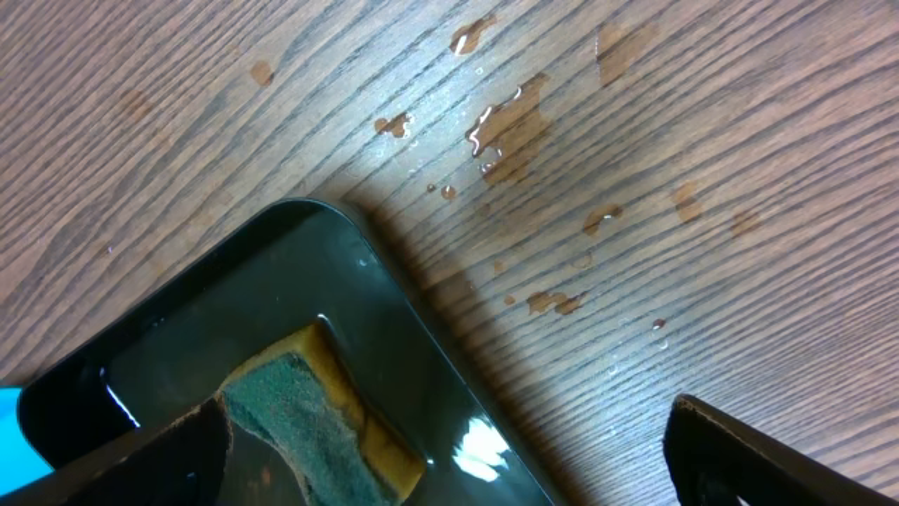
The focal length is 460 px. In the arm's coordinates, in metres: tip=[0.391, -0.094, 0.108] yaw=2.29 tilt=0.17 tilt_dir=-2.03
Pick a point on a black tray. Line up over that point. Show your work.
Black tray: pixel (301, 269)
Where the gripper would land: (463, 260)
Offset right in the picture ≈ -0.075 m
Offset up in the picture ≈ -0.006 m
Picture right, in the arm's axes = (cos(yaw), sin(yaw)) = (cos(2.29), sin(2.29)) = (-0.659, 0.752)
Picture up, in the arm's axes = (-sin(yaw), cos(yaw)) = (-0.752, -0.659)
Move = offset right · picture right + offset up · picture up = -0.075 · (-0.659, 0.752) + (-0.006) · (-0.752, -0.659) = (0.054, -0.052) m
New position = tip + move = (0.391, -0.094) + (0.054, -0.052) = (0.445, -0.146) m
Length of the move = √(0.054² + (-0.052)²) = 0.075 m
Lined up already (within 0.02 m)? 0.075 ≥ 0.02, so no
